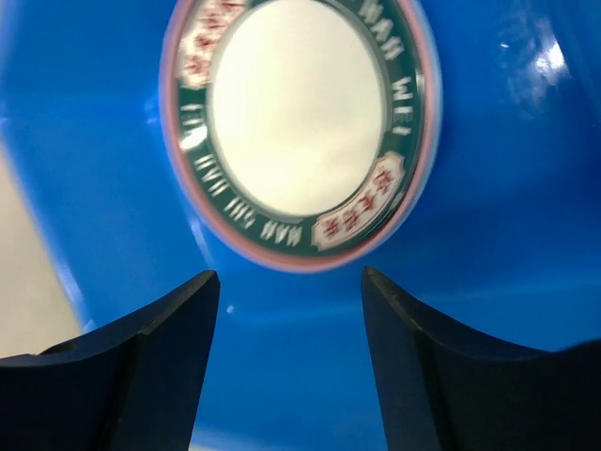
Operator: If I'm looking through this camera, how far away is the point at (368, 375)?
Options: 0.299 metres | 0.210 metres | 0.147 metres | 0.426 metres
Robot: 0.210 metres
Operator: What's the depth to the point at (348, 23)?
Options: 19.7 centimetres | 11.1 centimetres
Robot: 19.7 centimetres
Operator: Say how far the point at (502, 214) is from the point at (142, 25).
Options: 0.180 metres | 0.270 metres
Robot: 0.270 metres
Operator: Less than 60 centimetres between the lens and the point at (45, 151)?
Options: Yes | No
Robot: Yes
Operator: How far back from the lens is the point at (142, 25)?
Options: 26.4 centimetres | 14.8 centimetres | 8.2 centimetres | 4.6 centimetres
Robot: 26.4 centimetres
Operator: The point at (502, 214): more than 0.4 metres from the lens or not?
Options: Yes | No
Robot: No
